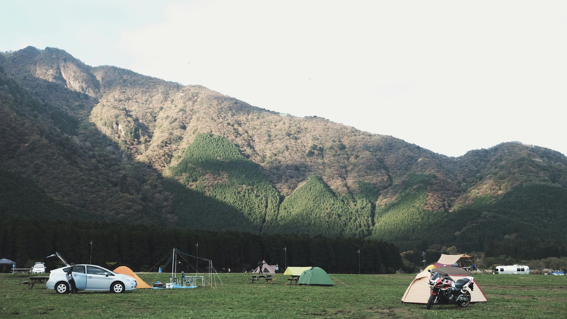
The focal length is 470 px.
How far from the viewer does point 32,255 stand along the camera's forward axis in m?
78.1

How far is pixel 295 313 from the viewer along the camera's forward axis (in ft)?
69.5

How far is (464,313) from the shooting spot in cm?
2083

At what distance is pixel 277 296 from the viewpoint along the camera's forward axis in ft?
100

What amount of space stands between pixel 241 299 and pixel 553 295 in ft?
68.0

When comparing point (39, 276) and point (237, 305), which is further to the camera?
point (39, 276)

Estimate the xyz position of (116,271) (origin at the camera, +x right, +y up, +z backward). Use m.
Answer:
(-13.55, -9.10, -38.47)

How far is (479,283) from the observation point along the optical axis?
1885 inches

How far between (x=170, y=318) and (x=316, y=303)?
9.65 metres

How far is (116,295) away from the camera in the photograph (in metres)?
29.0

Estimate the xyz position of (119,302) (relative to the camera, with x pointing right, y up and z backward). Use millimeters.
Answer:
(-8558, -7463, -24781)

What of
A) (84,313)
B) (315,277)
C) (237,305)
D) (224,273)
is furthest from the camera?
(224,273)

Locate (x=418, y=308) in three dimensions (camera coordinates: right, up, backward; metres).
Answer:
(6.51, -7.20, -22.84)

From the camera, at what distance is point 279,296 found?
30844mm

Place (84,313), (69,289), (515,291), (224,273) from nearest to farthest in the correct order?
1. (84,313)
2. (69,289)
3. (515,291)
4. (224,273)

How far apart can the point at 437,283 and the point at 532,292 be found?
16.9 m

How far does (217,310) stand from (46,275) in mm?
36867

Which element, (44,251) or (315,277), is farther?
(44,251)

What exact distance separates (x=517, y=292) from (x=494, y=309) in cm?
1390

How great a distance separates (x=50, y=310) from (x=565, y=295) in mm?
30497

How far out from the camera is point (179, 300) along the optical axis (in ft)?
88.7

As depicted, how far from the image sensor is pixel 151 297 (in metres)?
28.2

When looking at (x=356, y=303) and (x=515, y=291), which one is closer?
(x=356, y=303)
